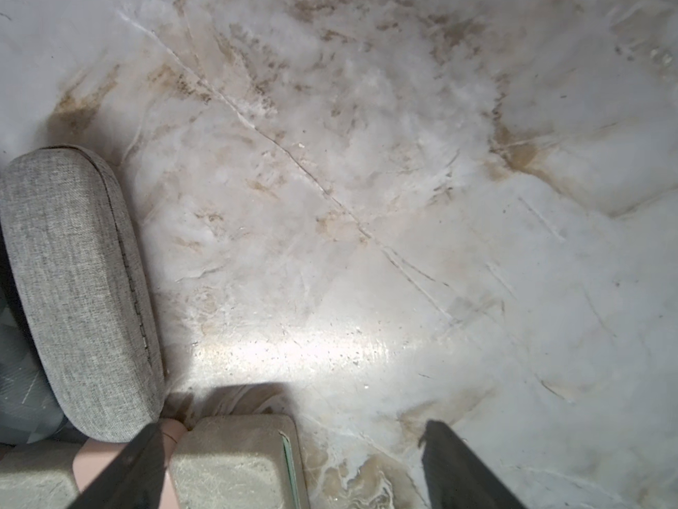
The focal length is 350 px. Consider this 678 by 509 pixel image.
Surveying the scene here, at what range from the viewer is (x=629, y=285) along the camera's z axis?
19.1 cm

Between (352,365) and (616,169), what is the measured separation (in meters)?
0.157

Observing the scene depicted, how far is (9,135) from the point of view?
17.7 cm

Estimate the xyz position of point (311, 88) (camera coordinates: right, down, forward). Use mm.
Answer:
(-15, -76, 169)

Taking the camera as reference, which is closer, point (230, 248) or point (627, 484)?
point (230, 248)

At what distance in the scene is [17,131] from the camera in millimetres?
176

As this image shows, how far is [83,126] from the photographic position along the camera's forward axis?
0.175 metres

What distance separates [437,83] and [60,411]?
271 millimetres

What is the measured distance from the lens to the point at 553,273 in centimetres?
19.0

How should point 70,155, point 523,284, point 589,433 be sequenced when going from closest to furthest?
point 70,155
point 523,284
point 589,433

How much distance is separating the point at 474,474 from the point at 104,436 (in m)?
0.209

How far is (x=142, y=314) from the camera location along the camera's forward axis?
185 millimetres

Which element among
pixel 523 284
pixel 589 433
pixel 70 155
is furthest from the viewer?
pixel 589 433

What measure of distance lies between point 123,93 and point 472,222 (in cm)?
19.2

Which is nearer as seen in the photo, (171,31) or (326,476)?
(171,31)

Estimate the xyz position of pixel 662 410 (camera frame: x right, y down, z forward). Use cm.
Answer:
(16.7, 7.6, 20.9)

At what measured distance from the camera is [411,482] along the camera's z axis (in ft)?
0.747

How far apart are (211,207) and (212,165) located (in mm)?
22

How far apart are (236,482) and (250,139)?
0.574 feet

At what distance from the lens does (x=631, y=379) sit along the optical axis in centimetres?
20.4

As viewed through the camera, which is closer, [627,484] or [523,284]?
[523,284]

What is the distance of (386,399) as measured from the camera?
8.38 inches

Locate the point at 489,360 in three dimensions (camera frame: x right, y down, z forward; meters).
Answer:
(0.080, 0.054, 0.204)
